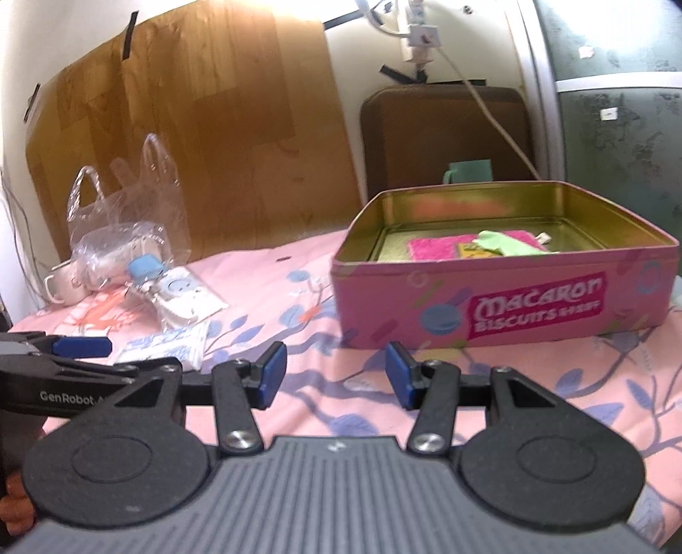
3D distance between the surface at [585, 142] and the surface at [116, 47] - 95.7 centimetres
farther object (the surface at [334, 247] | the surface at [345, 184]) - the surface at [345, 184]
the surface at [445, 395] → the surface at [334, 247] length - 41.8 centimetres
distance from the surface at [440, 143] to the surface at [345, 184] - 19.6 centimetres
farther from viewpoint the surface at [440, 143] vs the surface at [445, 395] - the surface at [440, 143]
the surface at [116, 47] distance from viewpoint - 42.5 centimetres
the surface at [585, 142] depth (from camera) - 40.6 centimetres
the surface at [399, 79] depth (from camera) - 50.8 centimetres
